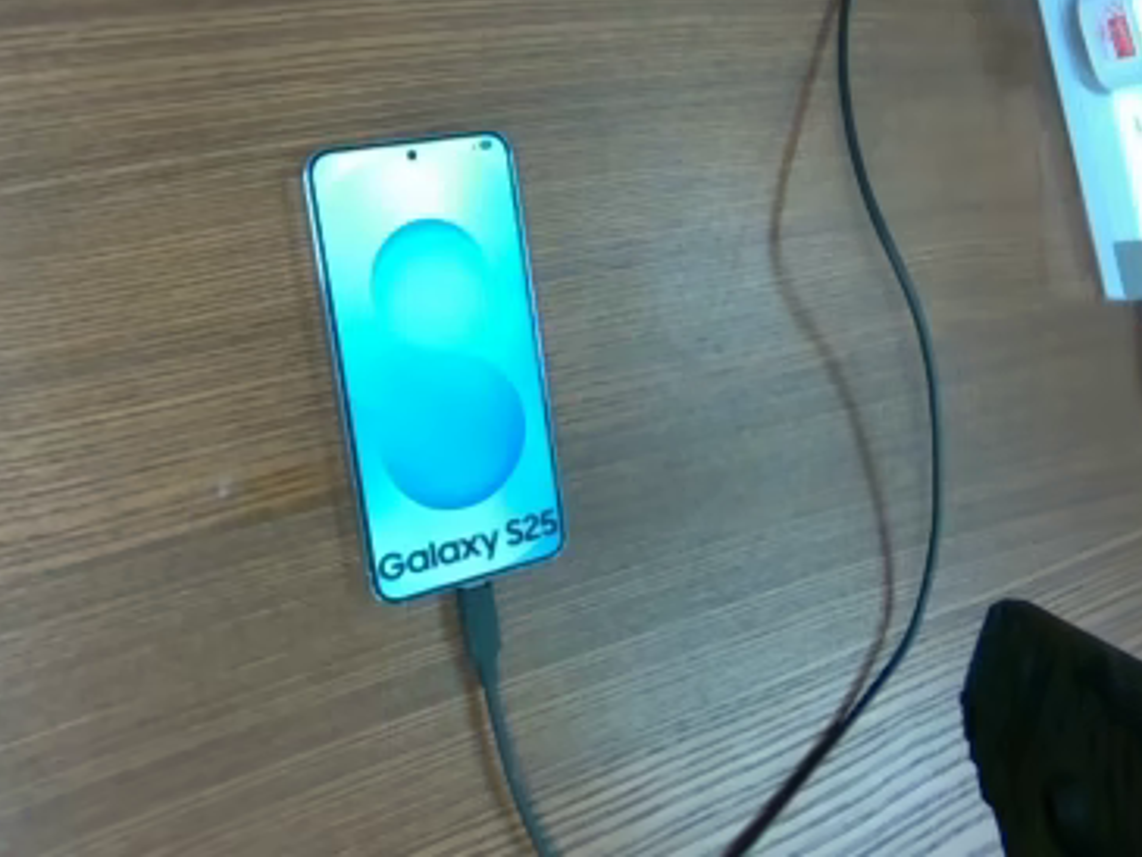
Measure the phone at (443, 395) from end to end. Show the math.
Physical size: about 14.5 cm
Edge pixels: (403, 141), (473, 580)
Size in pixels = sqrt((473 - 403)^2 + (580 - 141)^2) = 445 px
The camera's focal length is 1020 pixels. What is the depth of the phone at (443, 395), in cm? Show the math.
Depth = focal length * physical size / size in pixels = 1020 * 14.5 / 445 = 33.2 cm
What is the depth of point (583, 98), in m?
0.36
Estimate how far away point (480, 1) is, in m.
0.34
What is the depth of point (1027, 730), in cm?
8.7
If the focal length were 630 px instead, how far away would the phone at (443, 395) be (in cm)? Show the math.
Depth = focal length * physical size / size in pixels = 630 * 14.5 / 445 = 20.5 cm
